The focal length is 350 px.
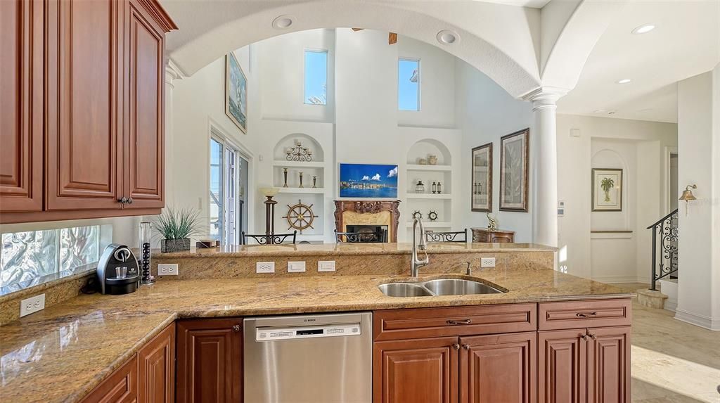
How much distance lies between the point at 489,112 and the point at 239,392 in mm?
5724

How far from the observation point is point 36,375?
102 centimetres

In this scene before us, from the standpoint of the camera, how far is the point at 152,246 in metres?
2.43

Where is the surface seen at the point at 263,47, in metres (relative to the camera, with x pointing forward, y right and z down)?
(6.82, -1.89, -3.02)

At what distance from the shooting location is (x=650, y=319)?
13.5 ft

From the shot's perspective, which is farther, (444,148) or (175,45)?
(444,148)

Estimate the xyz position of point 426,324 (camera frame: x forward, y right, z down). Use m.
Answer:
(1.79, 0.34, 0.63)

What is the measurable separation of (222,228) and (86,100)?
3.10 m

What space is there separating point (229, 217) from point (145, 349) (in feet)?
11.2

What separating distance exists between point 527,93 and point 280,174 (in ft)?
16.3

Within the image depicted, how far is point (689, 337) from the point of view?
3.56 m

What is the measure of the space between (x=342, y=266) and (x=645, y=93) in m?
4.76

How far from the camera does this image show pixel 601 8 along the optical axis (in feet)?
7.84

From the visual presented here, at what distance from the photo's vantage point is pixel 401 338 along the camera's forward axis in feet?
5.78

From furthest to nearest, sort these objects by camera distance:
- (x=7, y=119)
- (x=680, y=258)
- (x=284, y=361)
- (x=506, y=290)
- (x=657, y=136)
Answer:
1. (x=657, y=136)
2. (x=680, y=258)
3. (x=506, y=290)
4. (x=284, y=361)
5. (x=7, y=119)

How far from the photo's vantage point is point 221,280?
88.2 inches

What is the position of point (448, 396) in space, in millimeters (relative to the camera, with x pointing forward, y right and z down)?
(1790, 454, 1001)

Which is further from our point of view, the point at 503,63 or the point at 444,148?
the point at 444,148

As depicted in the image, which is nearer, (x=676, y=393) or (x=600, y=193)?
(x=676, y=393)

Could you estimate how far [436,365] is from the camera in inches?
70.1

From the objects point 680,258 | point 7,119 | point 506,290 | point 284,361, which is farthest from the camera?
point 680,258

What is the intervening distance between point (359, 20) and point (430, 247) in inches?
68.7

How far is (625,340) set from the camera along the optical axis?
6.62 feet
